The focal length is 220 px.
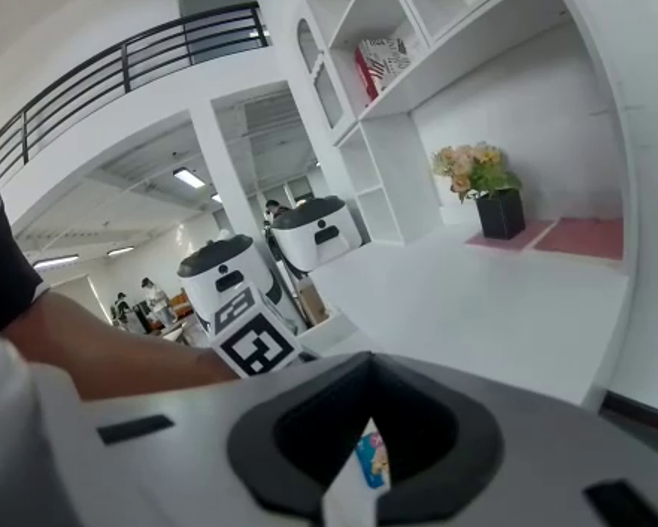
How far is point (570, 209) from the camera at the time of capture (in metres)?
0.373

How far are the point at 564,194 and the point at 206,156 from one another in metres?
2.413

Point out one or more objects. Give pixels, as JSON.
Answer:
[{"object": "white slip", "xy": [348, 515]}]

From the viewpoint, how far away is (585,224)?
32.0 cm

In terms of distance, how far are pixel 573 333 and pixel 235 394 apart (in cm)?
37.3

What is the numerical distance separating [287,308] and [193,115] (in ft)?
6.276

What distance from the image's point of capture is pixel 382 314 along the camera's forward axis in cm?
49.3

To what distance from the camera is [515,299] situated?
307mm

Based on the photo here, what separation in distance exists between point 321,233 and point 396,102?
0.914 m

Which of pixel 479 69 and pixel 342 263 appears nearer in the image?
pixel 479 69

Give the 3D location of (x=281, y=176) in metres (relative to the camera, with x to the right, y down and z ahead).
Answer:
(-1.139, -1.957, 5.042)

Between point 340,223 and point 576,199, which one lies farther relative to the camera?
point 340,223

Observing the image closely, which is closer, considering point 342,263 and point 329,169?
point 342,263

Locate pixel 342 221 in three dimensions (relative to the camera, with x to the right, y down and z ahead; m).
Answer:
(0.083, -0.274, 1.471)

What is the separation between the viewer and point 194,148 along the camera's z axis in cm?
294.7

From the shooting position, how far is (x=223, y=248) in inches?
52.78

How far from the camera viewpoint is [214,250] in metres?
1.315

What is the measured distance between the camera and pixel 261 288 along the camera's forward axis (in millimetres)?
1431
